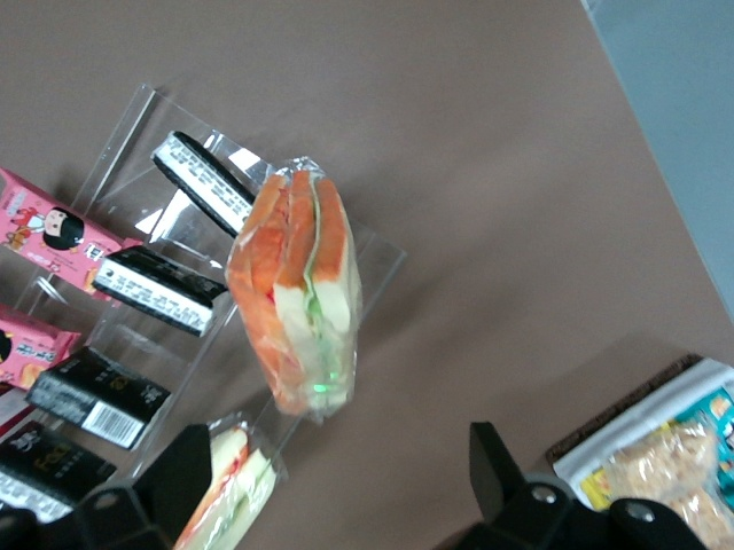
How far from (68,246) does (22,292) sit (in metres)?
0.113

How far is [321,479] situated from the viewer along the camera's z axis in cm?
46.3

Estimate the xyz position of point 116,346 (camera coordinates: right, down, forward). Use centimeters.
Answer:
(-24.3, 6.8, 41.7)

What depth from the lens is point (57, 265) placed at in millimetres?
342

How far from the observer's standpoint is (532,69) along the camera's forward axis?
0.419 meters

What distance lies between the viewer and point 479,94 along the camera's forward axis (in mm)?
418

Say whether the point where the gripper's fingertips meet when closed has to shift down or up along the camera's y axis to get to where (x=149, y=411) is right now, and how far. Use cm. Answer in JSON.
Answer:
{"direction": "down", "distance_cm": 4.0}

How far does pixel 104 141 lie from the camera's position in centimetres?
39.3

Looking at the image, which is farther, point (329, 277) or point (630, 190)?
point (630, 190)

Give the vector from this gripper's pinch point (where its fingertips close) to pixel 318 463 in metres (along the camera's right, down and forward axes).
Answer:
(-0.046, 0.143, 0.305)

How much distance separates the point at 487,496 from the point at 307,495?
1.327ft

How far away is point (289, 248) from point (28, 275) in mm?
355

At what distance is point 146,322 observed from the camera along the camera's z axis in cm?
41.7

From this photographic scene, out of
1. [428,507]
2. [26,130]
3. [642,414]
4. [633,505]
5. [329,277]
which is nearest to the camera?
[633,505]

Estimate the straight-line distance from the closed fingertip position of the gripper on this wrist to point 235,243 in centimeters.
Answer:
9.5

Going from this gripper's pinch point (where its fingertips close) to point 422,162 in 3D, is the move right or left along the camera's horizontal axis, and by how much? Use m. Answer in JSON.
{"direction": "right", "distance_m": 0.058}

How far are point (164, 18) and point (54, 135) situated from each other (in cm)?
14.2

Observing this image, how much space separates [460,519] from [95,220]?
484 mm

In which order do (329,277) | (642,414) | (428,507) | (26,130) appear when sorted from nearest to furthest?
(329,277)
(26,130)
(642,414)
(428,507)

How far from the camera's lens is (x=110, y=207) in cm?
40.2

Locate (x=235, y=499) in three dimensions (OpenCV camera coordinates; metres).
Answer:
(-0.083, 0.136, 0.267)

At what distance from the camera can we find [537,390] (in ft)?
1.544

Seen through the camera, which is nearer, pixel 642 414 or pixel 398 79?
pixel 398 79

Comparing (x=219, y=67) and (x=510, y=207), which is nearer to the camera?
(x=219, y=67)

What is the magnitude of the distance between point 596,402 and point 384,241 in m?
0.295

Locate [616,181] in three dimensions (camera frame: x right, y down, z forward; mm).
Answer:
(247, -95, 444)

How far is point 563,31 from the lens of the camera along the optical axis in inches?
16.39
